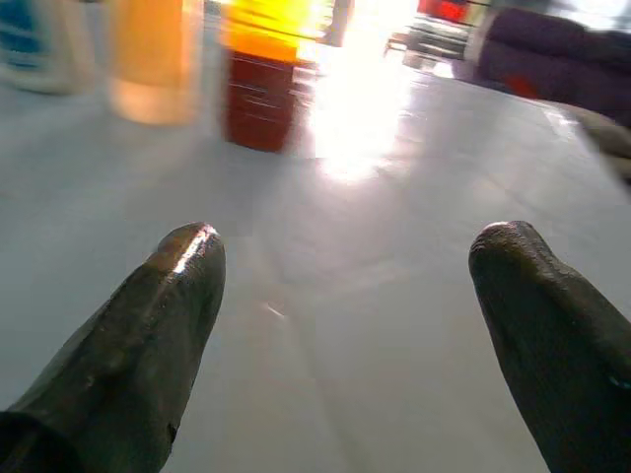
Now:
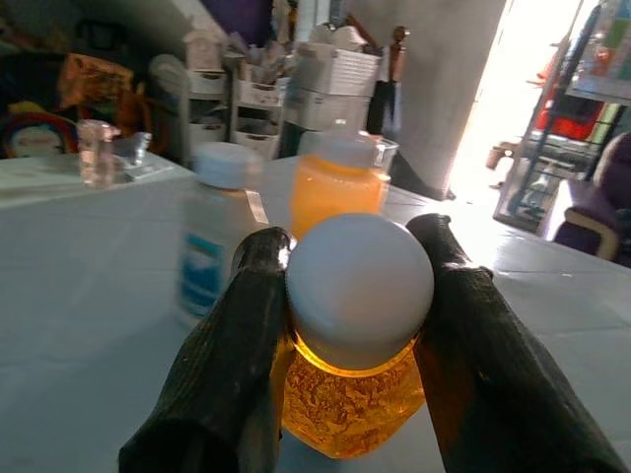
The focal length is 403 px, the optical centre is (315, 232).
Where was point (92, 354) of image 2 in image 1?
out of view
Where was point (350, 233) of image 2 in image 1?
out of view
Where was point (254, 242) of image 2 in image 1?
on the gripper
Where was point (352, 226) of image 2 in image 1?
out of view
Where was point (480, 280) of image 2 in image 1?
on the gripper
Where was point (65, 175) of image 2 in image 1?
out of view
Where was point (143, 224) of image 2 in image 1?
out of view
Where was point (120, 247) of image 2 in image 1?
out of view
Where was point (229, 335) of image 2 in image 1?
on the gripper
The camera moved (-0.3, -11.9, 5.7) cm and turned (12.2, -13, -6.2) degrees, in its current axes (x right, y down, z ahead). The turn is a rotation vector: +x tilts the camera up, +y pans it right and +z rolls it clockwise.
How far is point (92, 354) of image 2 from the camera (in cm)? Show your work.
In image 1: out of view, so can't triangulate
Depth by eye ≈ 25.1 cm
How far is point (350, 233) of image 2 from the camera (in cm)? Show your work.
In image 1: out of view, so can't triangulate
Depth by eye ≈ 8.0 cm
